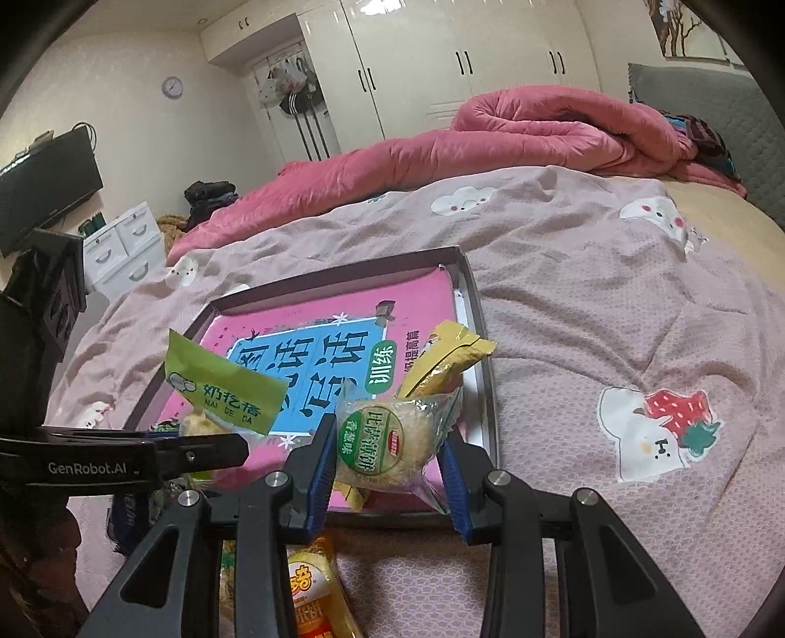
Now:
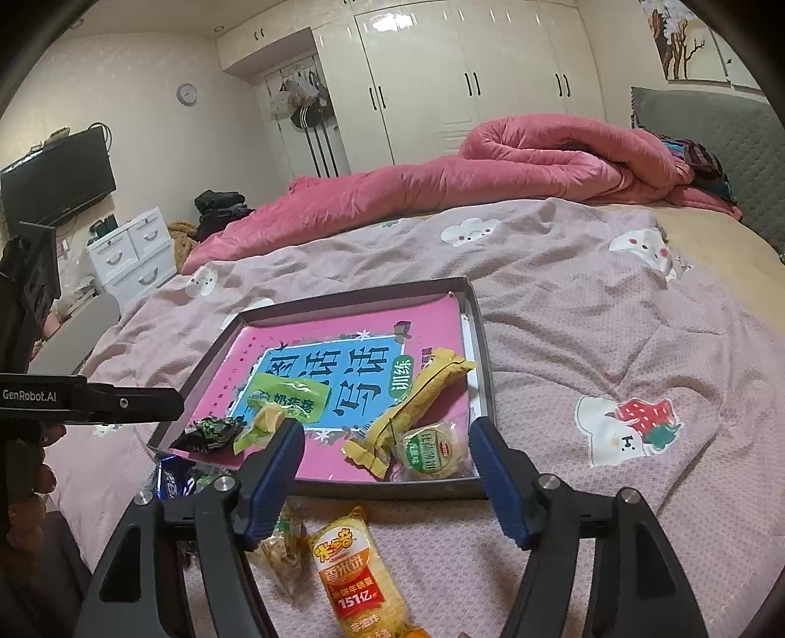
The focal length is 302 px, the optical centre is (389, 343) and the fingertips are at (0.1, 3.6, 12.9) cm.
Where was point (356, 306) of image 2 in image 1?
[334, 287]
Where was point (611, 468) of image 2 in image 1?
[646, 486]
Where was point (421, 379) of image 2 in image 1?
[417, 368]
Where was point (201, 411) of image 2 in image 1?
[167, 413]
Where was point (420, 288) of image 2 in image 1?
[406, 262]
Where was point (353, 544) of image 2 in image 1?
[311, 587]
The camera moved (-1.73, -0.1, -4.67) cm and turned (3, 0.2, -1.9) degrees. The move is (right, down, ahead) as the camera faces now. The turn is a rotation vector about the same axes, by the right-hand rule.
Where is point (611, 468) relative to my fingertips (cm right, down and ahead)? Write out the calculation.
Same point in image 1: (646, 486)
Lens distortion: too large to triangulate
Depth ~ 13.2 cm
Right of the camera ~ 13.3 cm
Down from the camera ~ 7.4 cm
From the fingertips = (right, down, depth) - fingertips = (13.3, 7.4, 13.2) - (0.1, 3.6, 12.9) = (13.2, 3.8, 0.3) cm
Between the fingers? no
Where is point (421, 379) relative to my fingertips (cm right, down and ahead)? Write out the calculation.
Same point in image 1: (417, 368)
Lens distortion: small
Corrected for the turn = (417, 368) rotated by (-3, -0.2, 1.9) degrees = (415, 385)
Parallax in x = 415 - 421 = -6 px, too small to triangulate
Depth ~ 21.6 cm
Right of the camera = (x - centre x) * depth / focal length = (421 - 389) * 21.6 / 302 = 2.3 cm
Down from the camera = (y - centre y) * depth / focal length = (379 - 343) * 21.6 / 302 = 2.6 cm
From the fingertips = (right, down, depth) - fingertips = (2.3, 2.6, 21.6) - (0.1, 3.6, 12.9) = (2.2, -1.0, 8.7) cm
Between the fingers? no
